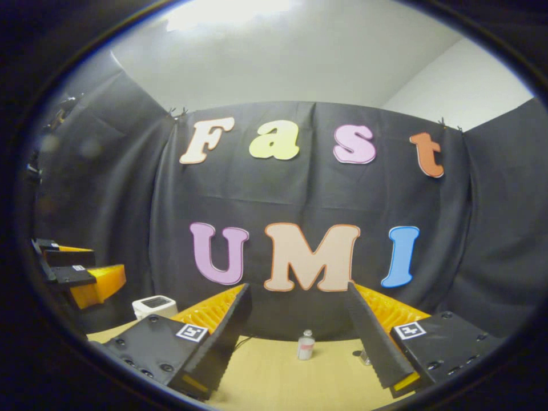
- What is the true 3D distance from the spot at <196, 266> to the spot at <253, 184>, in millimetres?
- ~388 mm
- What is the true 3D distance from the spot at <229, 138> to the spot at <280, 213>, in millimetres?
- ~370 mm
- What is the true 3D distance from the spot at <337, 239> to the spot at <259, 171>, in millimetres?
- ~342 mm
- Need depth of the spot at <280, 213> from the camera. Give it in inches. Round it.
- I'd estimate 22 in.
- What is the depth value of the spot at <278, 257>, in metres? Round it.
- Depth: 0.53 m.
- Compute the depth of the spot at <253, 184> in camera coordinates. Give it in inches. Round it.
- 23 in from the camera.
